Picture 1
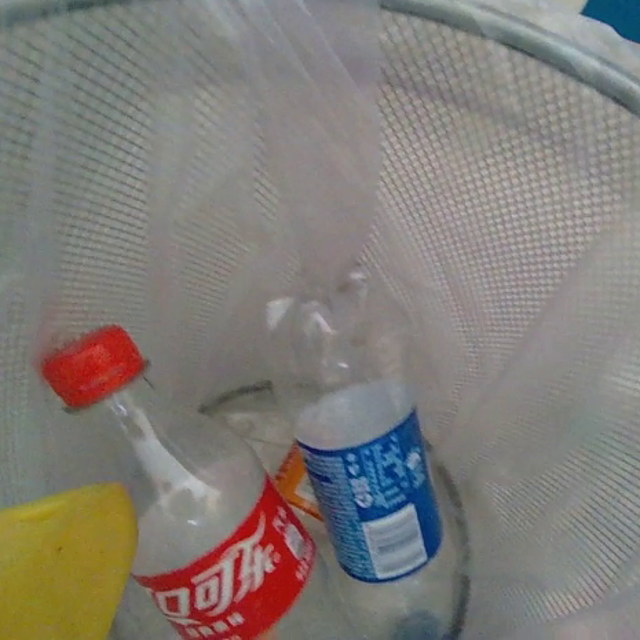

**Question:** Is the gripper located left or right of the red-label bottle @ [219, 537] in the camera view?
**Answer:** Right.

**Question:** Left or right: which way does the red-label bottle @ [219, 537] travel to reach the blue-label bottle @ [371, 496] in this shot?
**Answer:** Right.

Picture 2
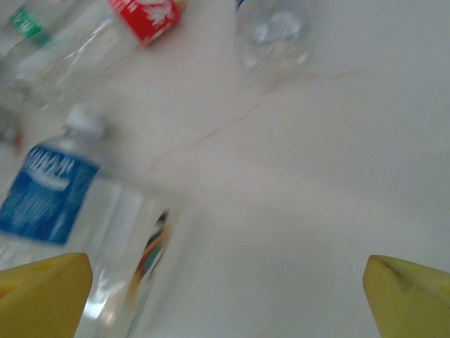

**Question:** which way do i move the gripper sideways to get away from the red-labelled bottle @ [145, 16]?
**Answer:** Right.

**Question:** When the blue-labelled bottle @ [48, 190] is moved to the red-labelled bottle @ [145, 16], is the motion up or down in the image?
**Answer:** Up.

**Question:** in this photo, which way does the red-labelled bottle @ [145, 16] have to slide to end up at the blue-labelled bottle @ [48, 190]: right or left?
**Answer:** Left.

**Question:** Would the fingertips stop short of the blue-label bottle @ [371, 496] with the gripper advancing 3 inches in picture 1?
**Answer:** Yes.

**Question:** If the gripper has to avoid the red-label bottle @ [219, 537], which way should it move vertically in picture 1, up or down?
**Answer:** Up.

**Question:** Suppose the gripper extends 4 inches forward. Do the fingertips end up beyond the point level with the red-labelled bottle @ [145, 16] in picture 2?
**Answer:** No.

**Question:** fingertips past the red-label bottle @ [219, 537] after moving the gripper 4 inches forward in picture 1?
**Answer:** Yes.

